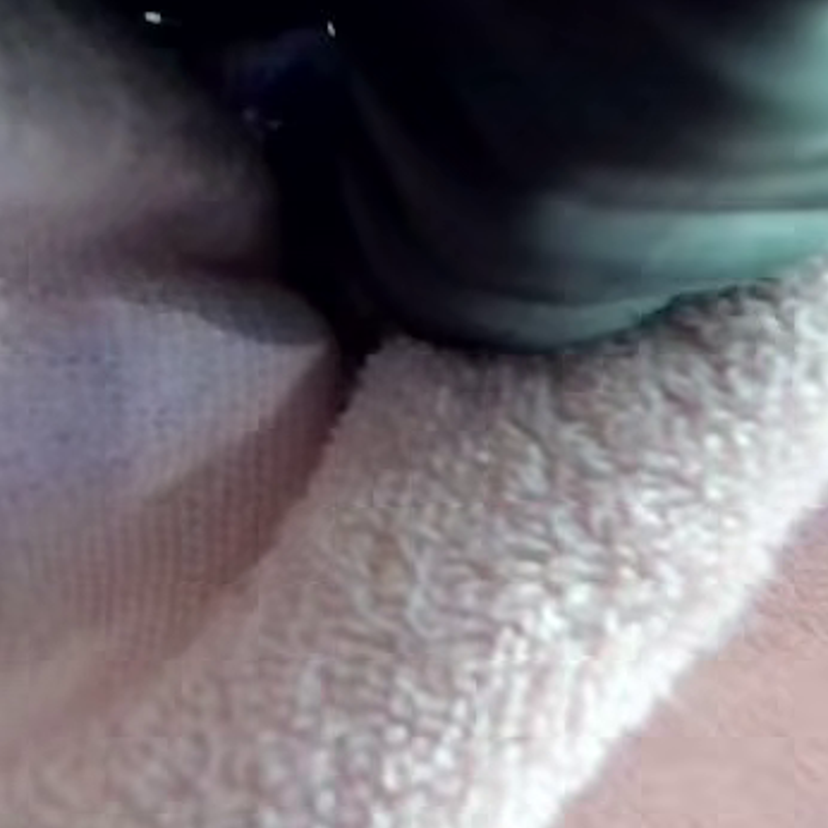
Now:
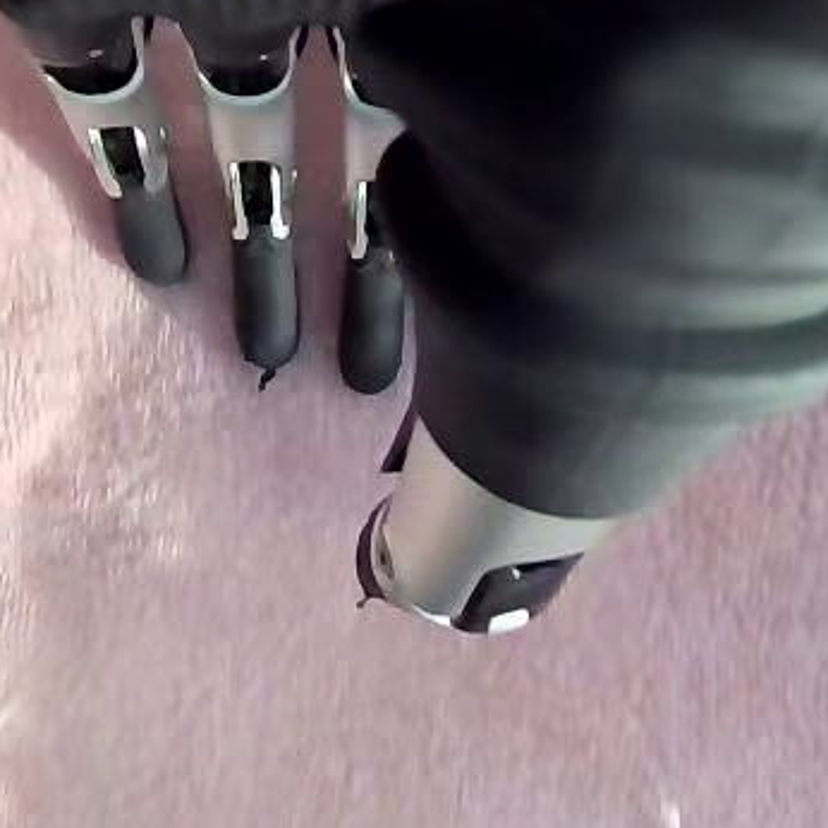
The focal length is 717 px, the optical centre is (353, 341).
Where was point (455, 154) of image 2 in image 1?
on the gripper
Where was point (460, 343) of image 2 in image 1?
on the gripper
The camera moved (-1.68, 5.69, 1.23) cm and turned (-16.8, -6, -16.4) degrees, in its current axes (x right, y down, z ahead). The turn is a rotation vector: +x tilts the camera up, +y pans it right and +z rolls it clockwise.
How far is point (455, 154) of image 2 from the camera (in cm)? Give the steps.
Same point in image 1: it moves with the camera, so can't triangulate
Depth ~ 4.9 cm
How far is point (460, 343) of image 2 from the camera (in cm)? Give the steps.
Same point in image 1: it moves with the camera, so can't triangulate
Depth ~ 5.1 cm
